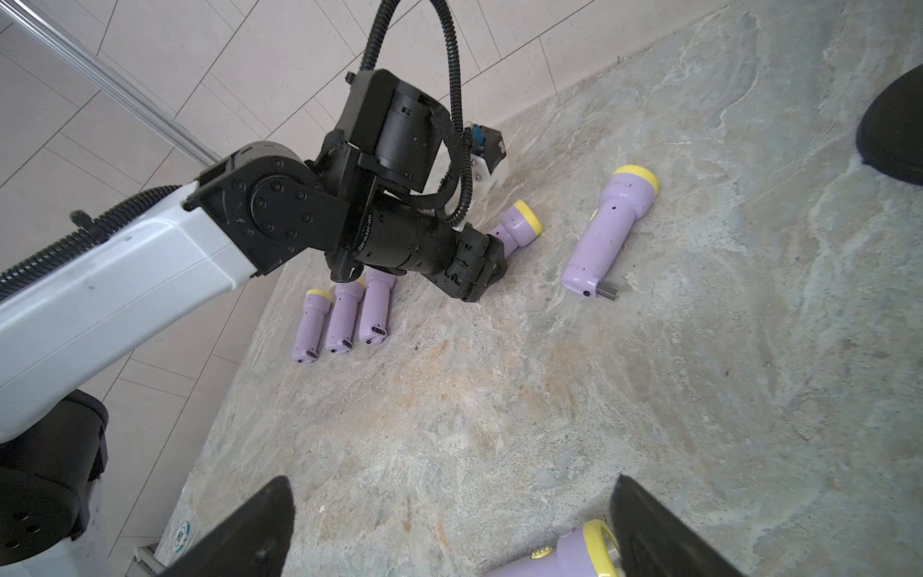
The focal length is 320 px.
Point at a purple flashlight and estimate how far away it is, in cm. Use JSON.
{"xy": [632, 187], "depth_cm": 30.4}
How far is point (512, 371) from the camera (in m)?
0.333
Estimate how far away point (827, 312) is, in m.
0.219
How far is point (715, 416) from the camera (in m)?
0.228
